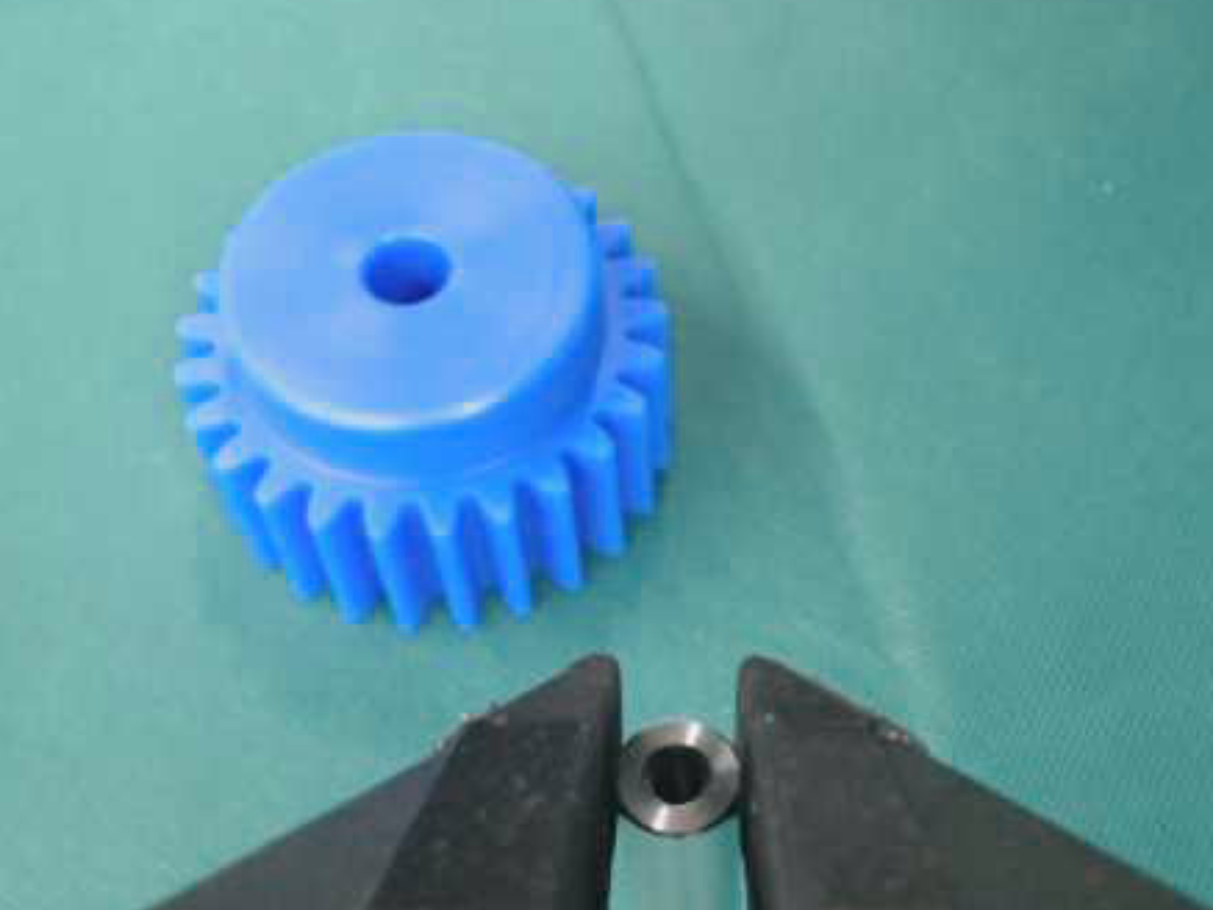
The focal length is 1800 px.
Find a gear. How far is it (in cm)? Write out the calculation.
Location: (423, 373)
Endpoints: (216, 479), (652, 278)
Size in the image = √((652 − 216)² + (479 − 278)²) = 480 px
Actual size ≈ 7.7 cm
Distance from the camera = focal length × actual size / size in the image = 1800 × 7.7 / 480 = 28.9 cm
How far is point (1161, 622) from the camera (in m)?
0.29
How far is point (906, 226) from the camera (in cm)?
33.7
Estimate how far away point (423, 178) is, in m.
0.29
